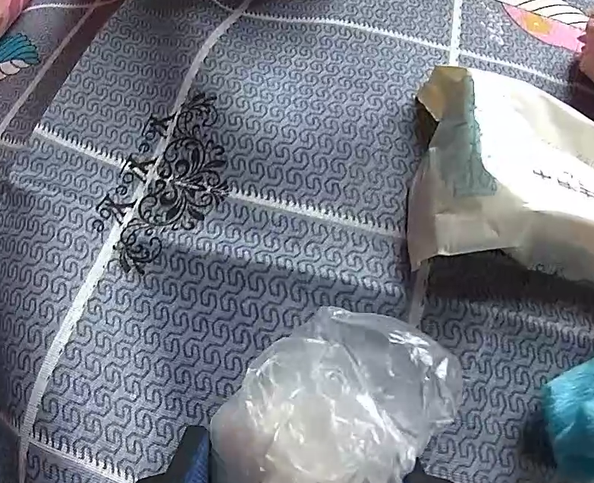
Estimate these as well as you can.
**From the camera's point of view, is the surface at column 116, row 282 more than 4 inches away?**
yes

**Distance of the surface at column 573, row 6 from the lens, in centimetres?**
about 21.2 centimetres

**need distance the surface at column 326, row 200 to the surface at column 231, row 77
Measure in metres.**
about 0.068 metres

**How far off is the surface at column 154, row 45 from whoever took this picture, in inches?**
about 7.5 inches

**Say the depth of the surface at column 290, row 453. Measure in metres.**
about 0.086 metres

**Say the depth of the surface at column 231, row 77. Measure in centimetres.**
about 18.2 centimetres

